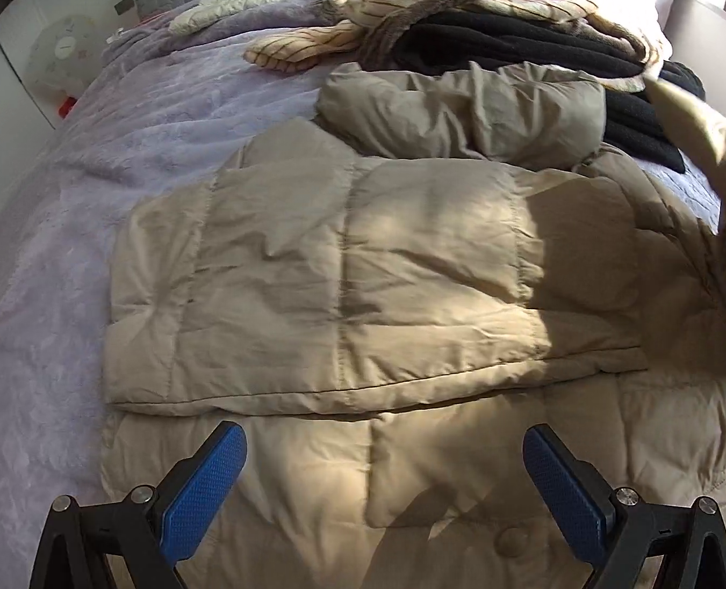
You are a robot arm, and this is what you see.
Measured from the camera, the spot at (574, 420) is 13.6 cm away.
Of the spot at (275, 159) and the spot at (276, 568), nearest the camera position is the spot at (276, 568).
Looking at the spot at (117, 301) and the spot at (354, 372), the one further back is the spot at (117, 301).
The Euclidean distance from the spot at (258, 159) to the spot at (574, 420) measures 26.9 cm.
